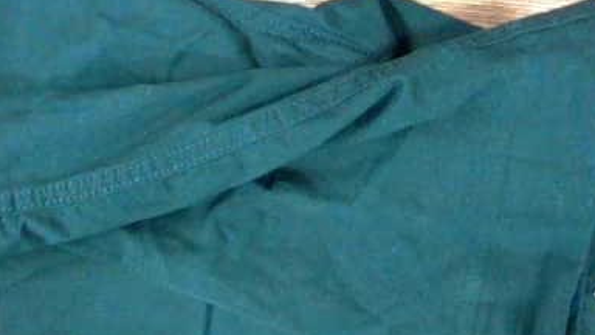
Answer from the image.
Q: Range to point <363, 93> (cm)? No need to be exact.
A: 20 centimetres.
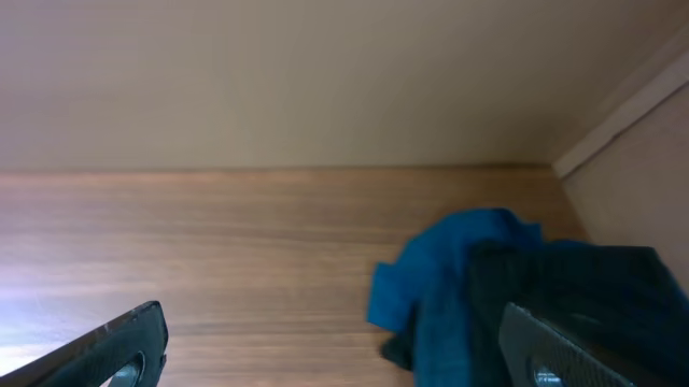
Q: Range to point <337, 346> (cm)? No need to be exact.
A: 41 centimetres.
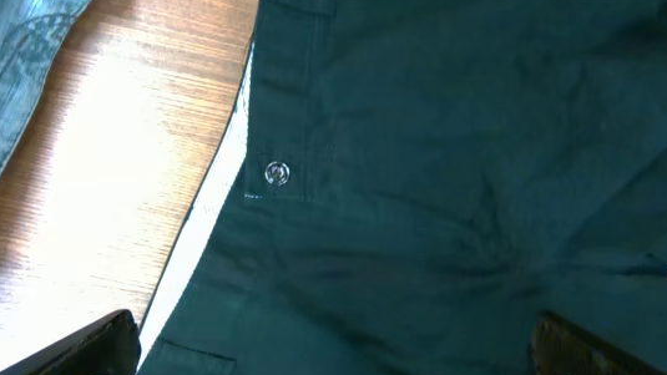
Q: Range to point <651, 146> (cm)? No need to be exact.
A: 29 centimetres.
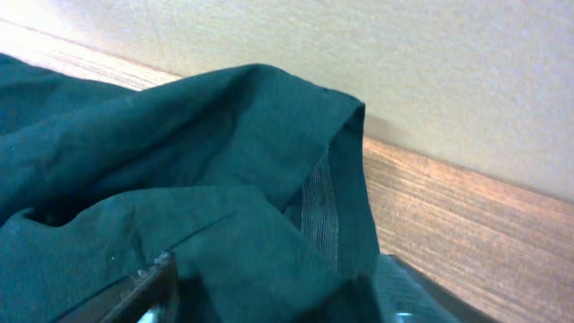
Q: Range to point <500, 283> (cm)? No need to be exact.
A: 17 centimetres.
